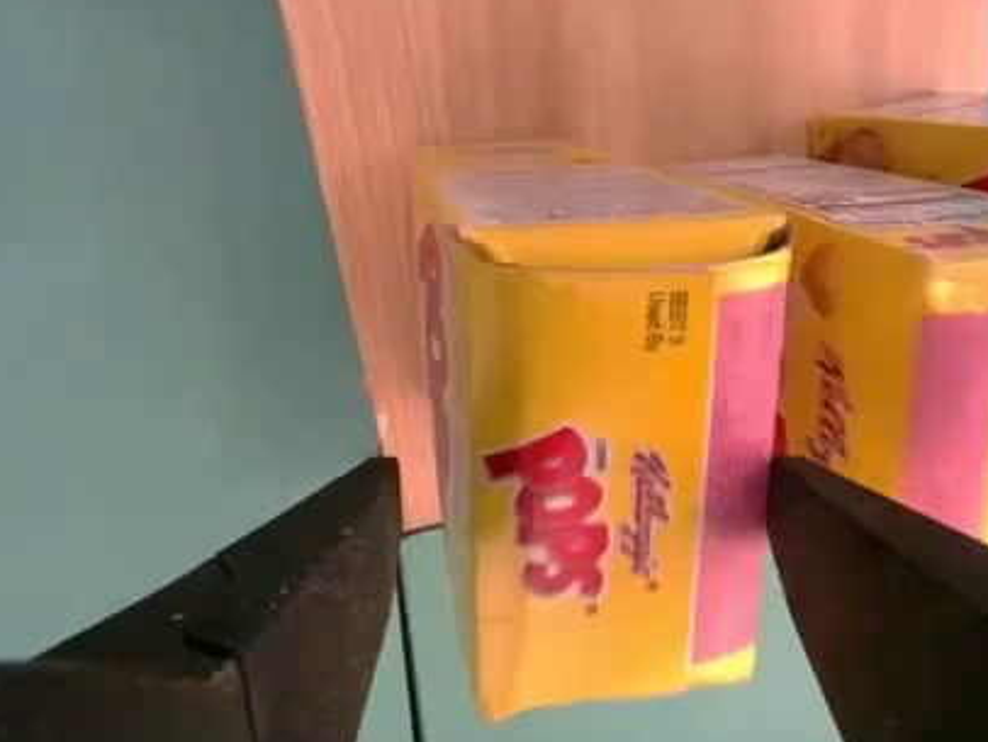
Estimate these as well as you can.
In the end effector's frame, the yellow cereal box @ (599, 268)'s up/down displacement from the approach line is 3 centimetres up.
